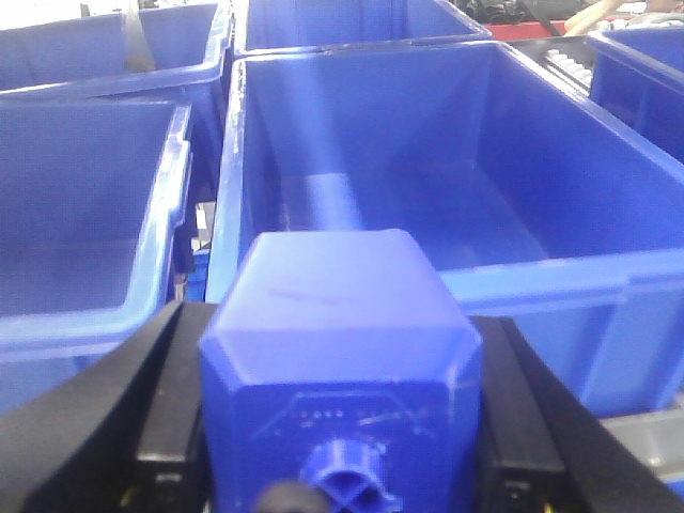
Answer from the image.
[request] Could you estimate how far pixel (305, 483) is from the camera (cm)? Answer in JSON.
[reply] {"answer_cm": 7.3}
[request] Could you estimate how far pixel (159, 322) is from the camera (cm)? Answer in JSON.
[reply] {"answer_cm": 10.1}
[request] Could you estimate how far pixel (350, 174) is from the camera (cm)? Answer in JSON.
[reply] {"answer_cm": 74.8}
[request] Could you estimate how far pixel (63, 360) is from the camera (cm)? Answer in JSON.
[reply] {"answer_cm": 30.0}
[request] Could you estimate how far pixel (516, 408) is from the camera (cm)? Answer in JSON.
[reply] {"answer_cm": 8.2}
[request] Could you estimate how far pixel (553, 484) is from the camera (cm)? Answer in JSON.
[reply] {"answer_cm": 7.1}
